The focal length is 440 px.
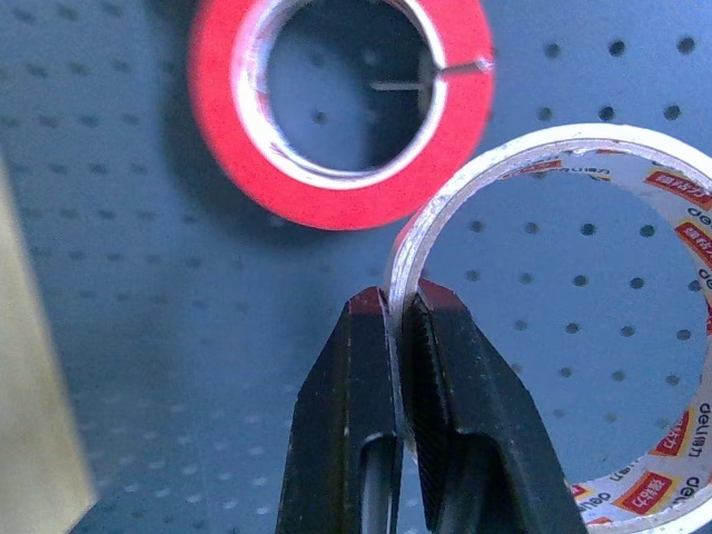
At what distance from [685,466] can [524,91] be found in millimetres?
141

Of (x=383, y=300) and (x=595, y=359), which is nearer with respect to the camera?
(x=383, y=300)

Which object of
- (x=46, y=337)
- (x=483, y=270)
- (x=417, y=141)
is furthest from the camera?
(x=46, y=337)

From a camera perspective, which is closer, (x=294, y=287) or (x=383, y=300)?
(x=383, y=300)

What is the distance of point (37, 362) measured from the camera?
248 millimetres

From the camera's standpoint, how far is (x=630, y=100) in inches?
6.91

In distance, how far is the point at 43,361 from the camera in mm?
251

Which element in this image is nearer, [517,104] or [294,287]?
[517,104]

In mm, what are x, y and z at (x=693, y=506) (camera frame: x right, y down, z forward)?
(72, 51, 91)

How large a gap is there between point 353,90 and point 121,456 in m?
0.268

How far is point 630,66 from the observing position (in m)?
0.172

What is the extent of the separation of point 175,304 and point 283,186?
0.325ft

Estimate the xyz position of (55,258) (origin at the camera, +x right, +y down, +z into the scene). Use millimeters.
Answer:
(-161, -3, 237)

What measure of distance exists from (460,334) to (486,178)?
0.032 m

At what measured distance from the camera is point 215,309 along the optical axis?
0.229m

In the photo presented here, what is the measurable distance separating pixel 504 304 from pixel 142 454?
0.242 m

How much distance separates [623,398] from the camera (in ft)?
0.724

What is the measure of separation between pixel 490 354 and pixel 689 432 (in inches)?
2.72

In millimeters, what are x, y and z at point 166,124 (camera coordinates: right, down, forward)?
(-84, -64, 198)

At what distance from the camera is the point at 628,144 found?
0.084 meters

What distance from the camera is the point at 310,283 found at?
0.214 meters

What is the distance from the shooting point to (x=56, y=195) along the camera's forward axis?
22.2cm

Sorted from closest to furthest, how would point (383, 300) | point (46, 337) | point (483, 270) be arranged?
point (383, 300), point (483, 270), point (46, 337)
